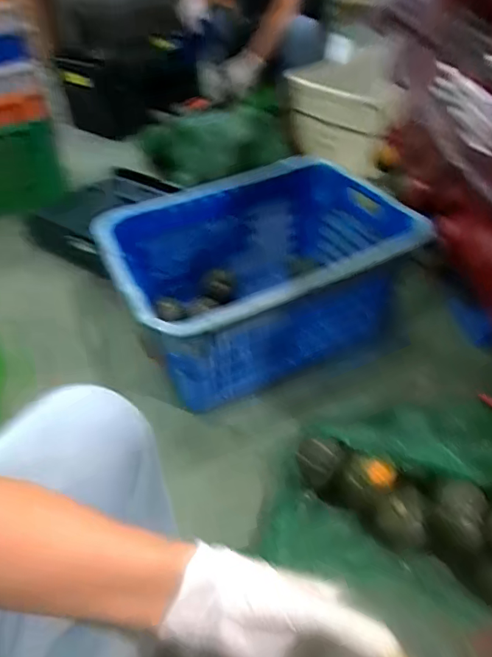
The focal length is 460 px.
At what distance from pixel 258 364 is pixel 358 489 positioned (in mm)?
305

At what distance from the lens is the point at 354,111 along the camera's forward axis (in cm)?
146.8

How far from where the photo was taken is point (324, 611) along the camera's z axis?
12.11 inches

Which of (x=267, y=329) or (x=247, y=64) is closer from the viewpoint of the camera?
(x=267, y=329)

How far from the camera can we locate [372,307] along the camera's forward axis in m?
1.00

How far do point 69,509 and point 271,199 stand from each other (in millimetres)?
937

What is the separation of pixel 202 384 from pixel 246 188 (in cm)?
48.8

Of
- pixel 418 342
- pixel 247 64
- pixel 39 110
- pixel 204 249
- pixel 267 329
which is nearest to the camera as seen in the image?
pixel 267 329

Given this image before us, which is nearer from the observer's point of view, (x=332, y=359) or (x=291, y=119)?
(x=332, y=359)

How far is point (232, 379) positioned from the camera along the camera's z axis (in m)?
0.92

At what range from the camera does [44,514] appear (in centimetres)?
32.8

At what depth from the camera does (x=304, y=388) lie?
104.5cm

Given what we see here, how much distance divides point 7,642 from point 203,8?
5.717 feet

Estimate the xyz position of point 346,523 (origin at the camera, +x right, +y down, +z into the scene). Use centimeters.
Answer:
(17.1, 33.2, 77.9)

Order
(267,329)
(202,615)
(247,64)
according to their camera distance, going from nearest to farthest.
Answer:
(202,615), (267,329), (247,64)

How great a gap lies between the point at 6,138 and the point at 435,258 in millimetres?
1261

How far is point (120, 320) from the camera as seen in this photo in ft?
3.95

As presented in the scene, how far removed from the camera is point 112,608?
1.033ft

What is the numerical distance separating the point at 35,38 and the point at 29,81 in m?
0.11

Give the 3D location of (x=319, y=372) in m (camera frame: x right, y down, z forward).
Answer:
(0.171, 0.100, 1.056)

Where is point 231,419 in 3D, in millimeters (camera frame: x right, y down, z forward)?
(-29, 182, 914)

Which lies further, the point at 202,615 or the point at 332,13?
the point at 332,13

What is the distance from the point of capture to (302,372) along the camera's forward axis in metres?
1.05
